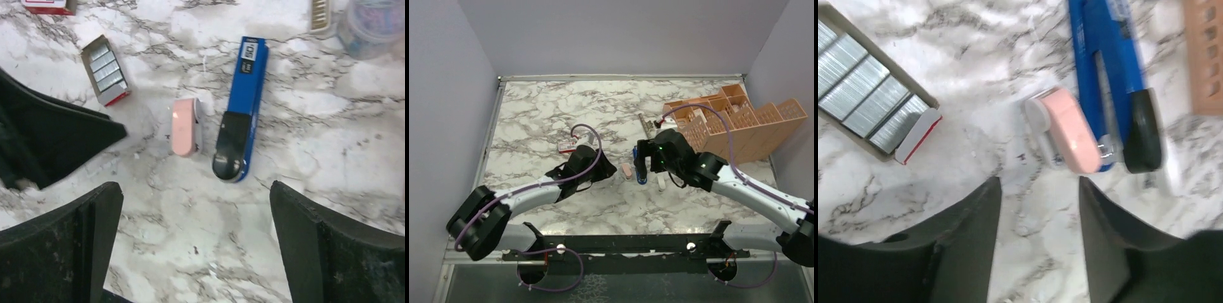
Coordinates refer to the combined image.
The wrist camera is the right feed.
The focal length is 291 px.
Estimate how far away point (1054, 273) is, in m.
0.25
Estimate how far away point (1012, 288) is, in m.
0.23
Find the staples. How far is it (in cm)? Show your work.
Location: (848, 89)
Edge pixels: (829, 113), (879, 62)
Size in the image = sqrt((879 - 829)**2 + (113 - 62)**2) = 71 px
True size ~ 3.5 cm
Distance = focal length * true size / size in the image = 291 * 3.5 / 71 = 14.3 cm
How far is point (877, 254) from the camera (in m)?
0.04
